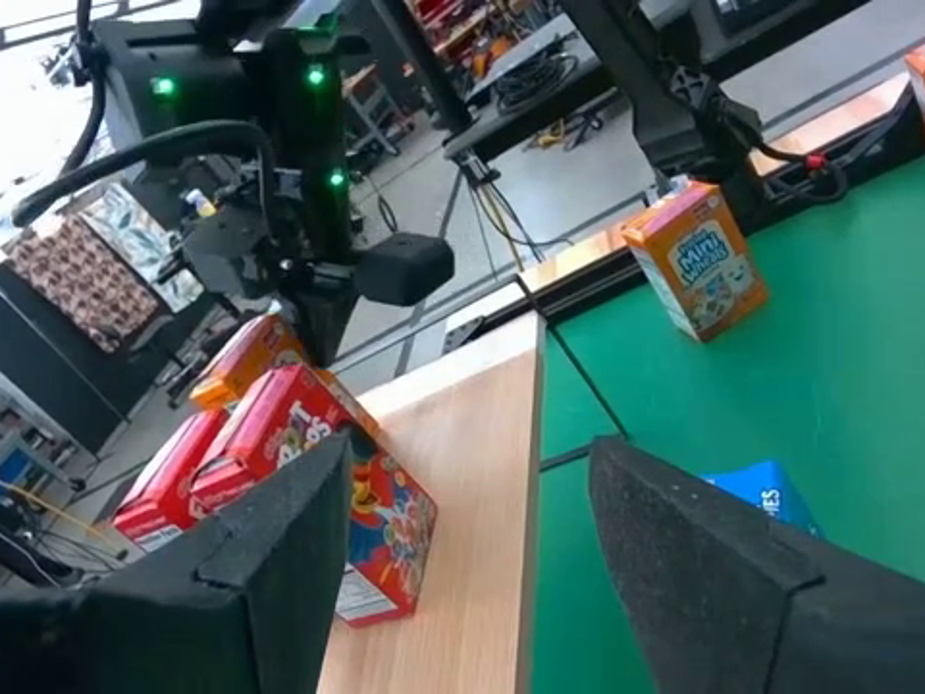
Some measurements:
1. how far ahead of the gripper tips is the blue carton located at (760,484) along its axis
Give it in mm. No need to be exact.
In the pointing direction, the distance still to close between the jaws and the blue carton located at (760,484) is 140 mm.
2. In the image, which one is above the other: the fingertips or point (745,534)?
The fingertips appear above point (745,534) in the image.
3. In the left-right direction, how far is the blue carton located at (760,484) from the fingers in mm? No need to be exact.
The lateral shift required before the jaws line up with the blue carton located at (760,484) is 140 mm to the right.
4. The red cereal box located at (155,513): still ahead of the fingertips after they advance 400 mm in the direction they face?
No
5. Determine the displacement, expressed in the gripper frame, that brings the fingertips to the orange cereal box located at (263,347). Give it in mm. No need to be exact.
In the gripper frame, the offset from the fingertips to the orange cereal box located at (263,347) is 114 mm to the left, 85 mm down and 300 mm forward.
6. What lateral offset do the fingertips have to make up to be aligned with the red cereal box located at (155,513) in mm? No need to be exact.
The lateral move that lines the hand up with the red cereal box located at (155,513) is 139 mm to the left.
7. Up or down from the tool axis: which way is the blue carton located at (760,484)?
In the gripper frame, the vertical direction toward the blue carton located at (760,484) is down.
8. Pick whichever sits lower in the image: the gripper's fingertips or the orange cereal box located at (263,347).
In the image, the gripper's fingertips appear lower than the orange cereal box located at (263,347).
